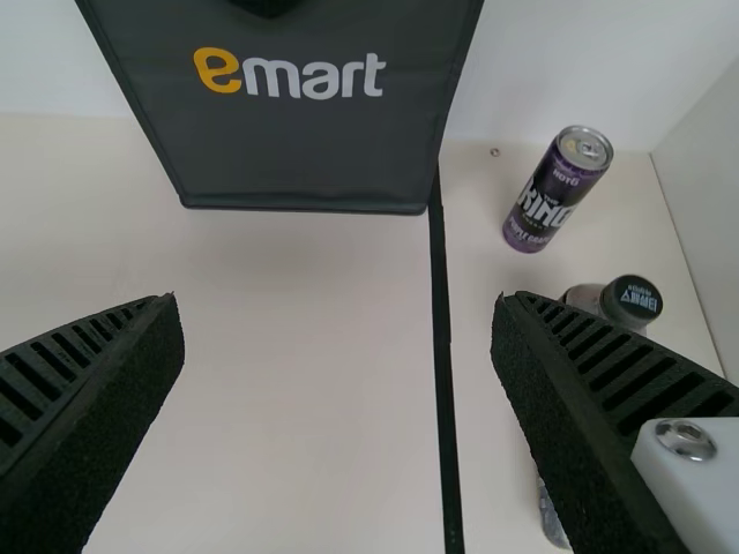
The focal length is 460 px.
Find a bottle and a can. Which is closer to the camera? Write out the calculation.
Bottle: pixel (629, 300), depth: about 33.5 cm
Can: pixel (579, 156), depth: about 41.8 cm
Comparison: 33.5 < 41.8
Answer: bottle
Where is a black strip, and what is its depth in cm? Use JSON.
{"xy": [440, 285], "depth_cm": 51.4}
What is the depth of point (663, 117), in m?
0.582
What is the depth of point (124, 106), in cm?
57.8
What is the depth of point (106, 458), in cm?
7.9
